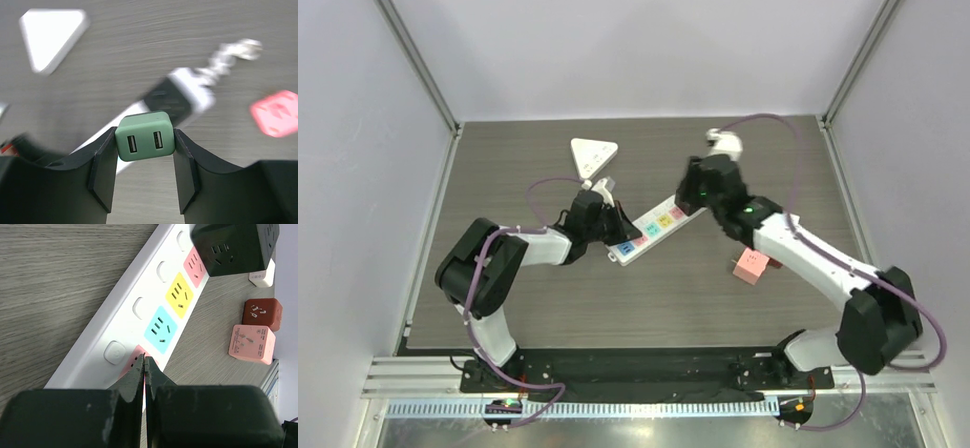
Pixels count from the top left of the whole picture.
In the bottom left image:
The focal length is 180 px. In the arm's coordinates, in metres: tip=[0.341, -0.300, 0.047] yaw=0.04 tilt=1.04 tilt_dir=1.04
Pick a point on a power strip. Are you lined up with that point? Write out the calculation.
Power strip: at (153, 303)
Spot straight below the gripper: (120, 354)
Offset right in the image ~ 0.012 m
Offset up in the image ~ 0.046 m
Image right, in the arm's axes = (cos(yaw), sin(yaw)) = (cos(0.04), sin(0.04)) = (0.999, 0.040)
Image up, in the arm's axes = (-sin(yaw), cos(yaw)) = (-0.040, 0.999)
Move = offset right * image right + offset up * image up = 0.012 * (0.999, 0.040) + 0.046 * (-0.040, 0.999) = (0.010, 0.046) m
New position = tip + move = (0.341, -0.300) + (0.010, 0.046) = (0.351, -0.254) m
Length of the move = sqrt(0.010**2 + 0.046**2) = 0.047 m
Lined up (within 0.02 m)? 0.047 >= 0.02, so no
